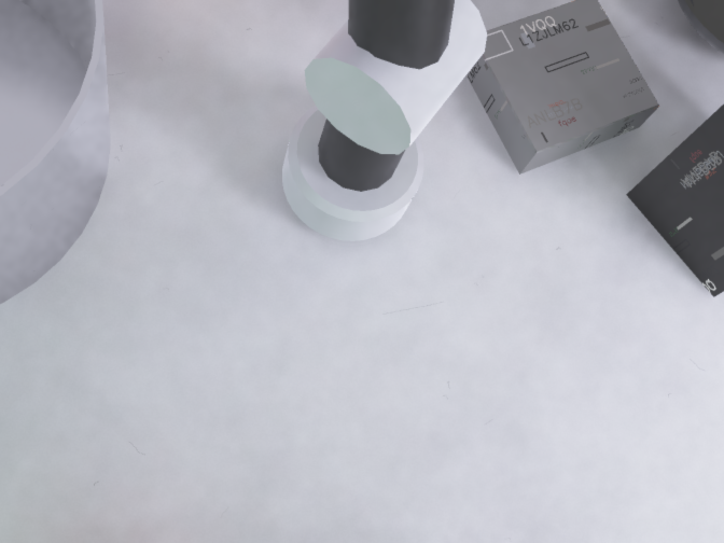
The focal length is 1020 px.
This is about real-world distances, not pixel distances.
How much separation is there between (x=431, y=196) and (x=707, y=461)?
0.195 meters

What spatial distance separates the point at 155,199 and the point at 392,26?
19.1 cm

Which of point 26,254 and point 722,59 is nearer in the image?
point 26,254

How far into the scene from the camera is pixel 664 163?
1.713 feet

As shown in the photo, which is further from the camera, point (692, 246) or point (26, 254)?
point (692, 246)

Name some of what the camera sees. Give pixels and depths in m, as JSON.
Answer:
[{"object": "box", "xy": [559, 84], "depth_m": 0.546}]

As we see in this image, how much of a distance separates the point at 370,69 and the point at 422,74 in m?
0.022

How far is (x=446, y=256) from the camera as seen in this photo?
0.533 meters

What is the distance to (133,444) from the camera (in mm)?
474

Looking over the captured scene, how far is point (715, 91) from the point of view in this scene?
1.959 feet

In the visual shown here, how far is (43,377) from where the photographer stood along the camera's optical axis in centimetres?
47.6

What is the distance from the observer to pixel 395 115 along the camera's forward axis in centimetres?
39.7

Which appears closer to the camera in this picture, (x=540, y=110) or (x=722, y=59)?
(x=540, y=110)

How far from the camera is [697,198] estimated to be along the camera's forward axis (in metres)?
0.517

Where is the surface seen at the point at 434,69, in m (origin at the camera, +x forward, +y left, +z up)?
(0.399, -0.028, 0.079)

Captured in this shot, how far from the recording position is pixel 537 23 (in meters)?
0.557

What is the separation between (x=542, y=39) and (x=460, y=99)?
0.054 meters

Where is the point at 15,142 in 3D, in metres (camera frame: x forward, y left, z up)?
(0.506, 0.172, 0.064)
